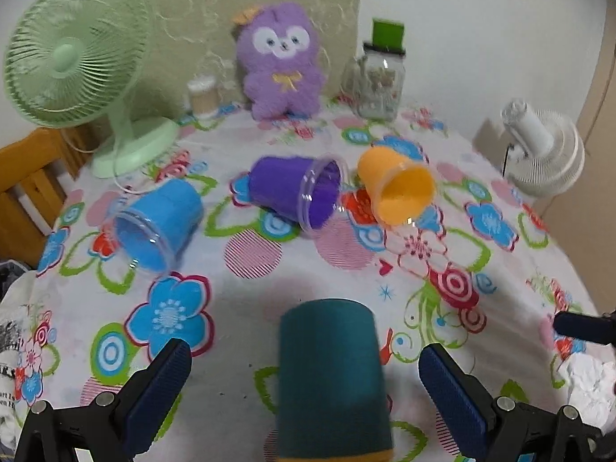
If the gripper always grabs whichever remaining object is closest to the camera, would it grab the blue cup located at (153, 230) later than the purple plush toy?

No

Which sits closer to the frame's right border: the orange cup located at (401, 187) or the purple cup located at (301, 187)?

The orange cup

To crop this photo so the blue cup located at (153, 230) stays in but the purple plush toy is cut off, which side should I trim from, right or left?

Right

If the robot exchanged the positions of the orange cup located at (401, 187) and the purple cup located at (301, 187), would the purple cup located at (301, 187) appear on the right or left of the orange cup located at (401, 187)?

Right

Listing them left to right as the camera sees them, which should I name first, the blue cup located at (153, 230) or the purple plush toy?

The blue cup

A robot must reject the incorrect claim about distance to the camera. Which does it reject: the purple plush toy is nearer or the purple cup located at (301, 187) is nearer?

The purple plush toy is nearer

